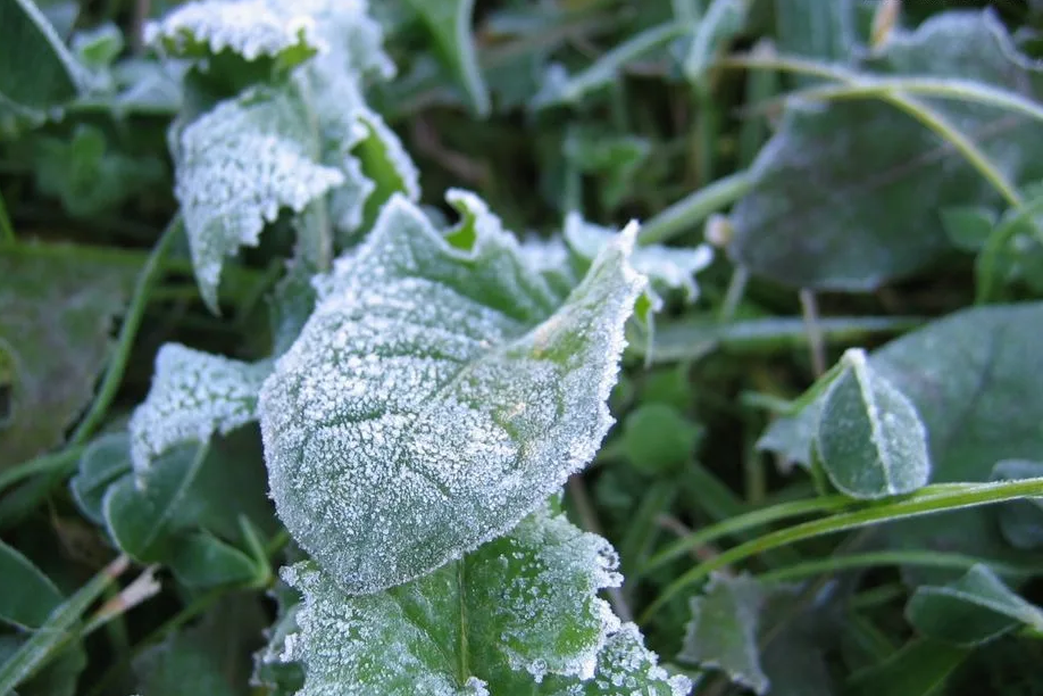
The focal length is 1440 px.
> Depth-wise, which is further back, pixel (399, 462) or pixel (1036, 565)?
pixel (1036, 565)
> Depth-wise, which is further back, the green plant stem at (127, 334) or pixel (307, 363)?
the green plant stem at (127, 334)
> Depth-wise, which is further back, pixel (904, 673) or the leaf stem at (695, 207)?
the leaf stem at (695, 207)
